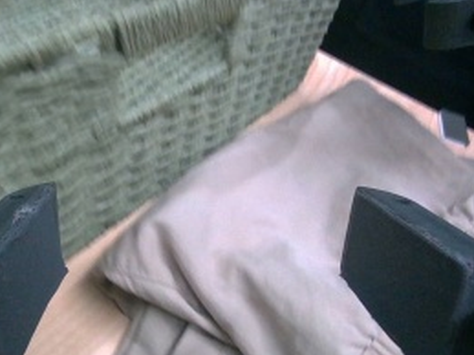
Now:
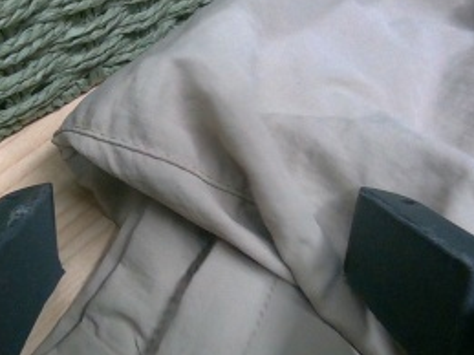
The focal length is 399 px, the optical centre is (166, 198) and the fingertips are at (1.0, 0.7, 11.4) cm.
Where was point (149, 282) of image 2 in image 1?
[151, 352]
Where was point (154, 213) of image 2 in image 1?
[153, 311]
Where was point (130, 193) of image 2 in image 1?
[138, 301]
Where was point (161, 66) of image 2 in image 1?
[150, 227]
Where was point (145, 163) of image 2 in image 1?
[147, 285]
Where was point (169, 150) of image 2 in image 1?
[159, 277]
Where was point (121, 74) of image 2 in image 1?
[129, 235]
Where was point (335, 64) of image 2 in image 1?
[257, 211]
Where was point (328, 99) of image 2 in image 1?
[252, 234]
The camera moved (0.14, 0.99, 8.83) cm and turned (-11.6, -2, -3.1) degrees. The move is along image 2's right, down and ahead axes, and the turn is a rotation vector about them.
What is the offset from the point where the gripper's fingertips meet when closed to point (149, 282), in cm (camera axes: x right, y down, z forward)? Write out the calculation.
Same point in image 1: (151, 352)
Lens distortion: small
With the camera's turn undone = (151, 352) rotated by (11.6, 2, 3.1) degrees = (160, 264)
Shift in y = 264 - 282 = -18 px
Pixels from centre = 264 - 198 = 66 px
Depth = (focal length * move down - pixels from centre * move ahead) / shift = (399 * 0.99 - 66 * 8.83) / (-18) = (395.01 - 582.78) / (-18) = -187.77 / (-18) = 10.4 cm
Right of the camera = (x - centre x) * depth / focal length = (149 - 166) * 10.4 / 399 = -0.4 cm
Down from the camera = (y - centre y) * depth / focal length = (282 - 198) * 10.4 / 399 = 2.2 cm
Offset = (right, down, depth) - fingertips = (-0.4, 2.2, 10.4) - (1.0, 0.7, 11.4) = (-1.4, 1.5, -1.0) cm
Between the fingers? maybe
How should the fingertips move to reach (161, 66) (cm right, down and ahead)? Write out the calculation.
Same point in image 1: (150, 227)
Lens distortion: small
With the camera's turn undone = (150, 227) rotated by (11.6, 2, 3.1) degrees = (165, 145)
Shift in y = 145 - 66 = 79 px
Pixels from centre = 145 - 198 = -53 px
Depth = (focal length * move down - pixels from centre * move ahead) / shift = (399 * 0.99 - (-53) * 8.83) / 79 = (395.01 - (-467.99)) / 79 = 863 / 79 = 10.9 cm
Right of the camera = (x - centre x) * depth / focal length = (161 - 166) * 10.9 / 399 = -0.1 cm
Down from the camera = (y - centre y) * depth / focal length = (66 - 198) * 10.9 / 399 = -3.6 cm
Offset = (right, down, depth) - fingertips = (-0.1, -3.6, 10.9) - (1.0, 0.7, 11.4) = (-1.1, -4.3, -0.5) cm
Between the fingers? no
